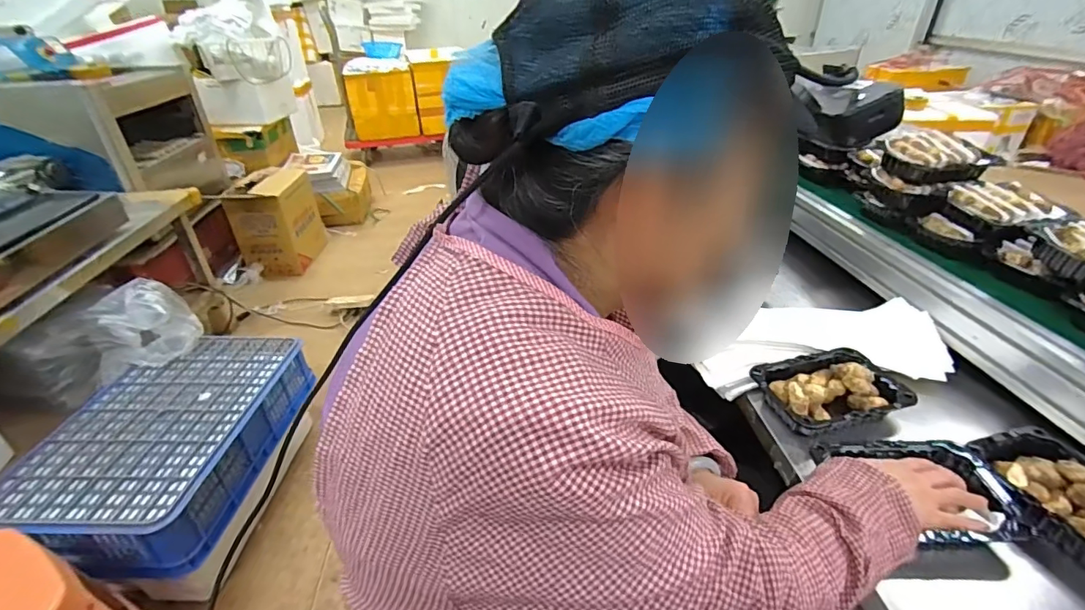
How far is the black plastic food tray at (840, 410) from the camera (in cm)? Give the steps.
Opposite edges: (750, 372), (917, 400)
Actual size ~ 24.3 cm
Size in pixels = sqrt((917 - 750)**2 + (400 - 372)**2) = 169 px
Focal length ~ 480 px
Depth = focal length * actual size / size in pixels = 480 * 24.3 / 169 = 69.0 cm
